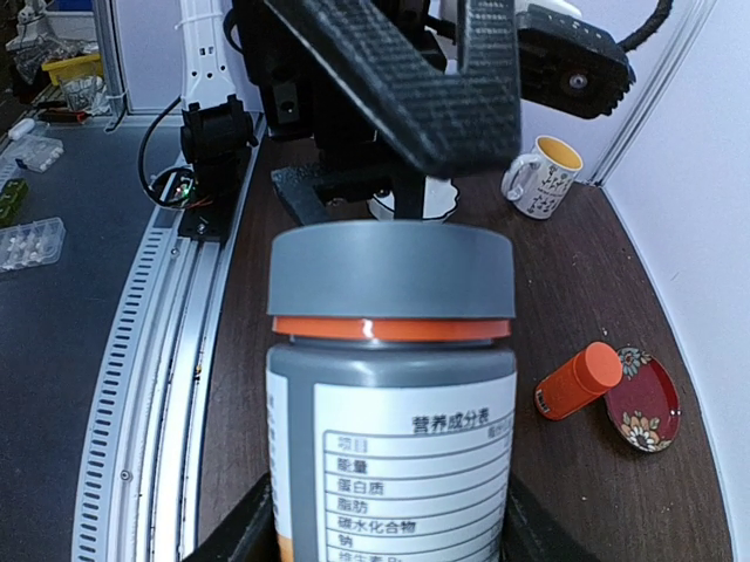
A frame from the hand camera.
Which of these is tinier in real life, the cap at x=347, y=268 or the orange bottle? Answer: the cap
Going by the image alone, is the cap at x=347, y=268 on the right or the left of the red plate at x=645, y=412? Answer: left
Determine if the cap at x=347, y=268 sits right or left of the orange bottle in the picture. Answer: left
